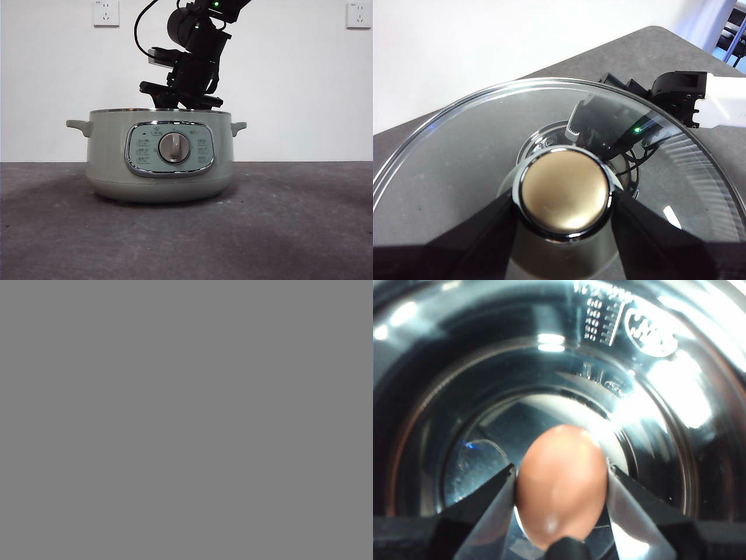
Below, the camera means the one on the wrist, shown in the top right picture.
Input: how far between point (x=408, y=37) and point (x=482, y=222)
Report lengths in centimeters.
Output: ~66.5 centimeters
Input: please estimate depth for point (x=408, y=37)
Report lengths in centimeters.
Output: ~60.7 centimeters
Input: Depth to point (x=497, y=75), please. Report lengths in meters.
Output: ~0.817 meters
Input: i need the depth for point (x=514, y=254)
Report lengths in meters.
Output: ~0.117 meters
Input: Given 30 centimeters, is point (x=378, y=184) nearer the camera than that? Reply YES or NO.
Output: YES
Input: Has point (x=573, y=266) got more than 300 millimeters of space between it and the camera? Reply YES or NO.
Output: NO
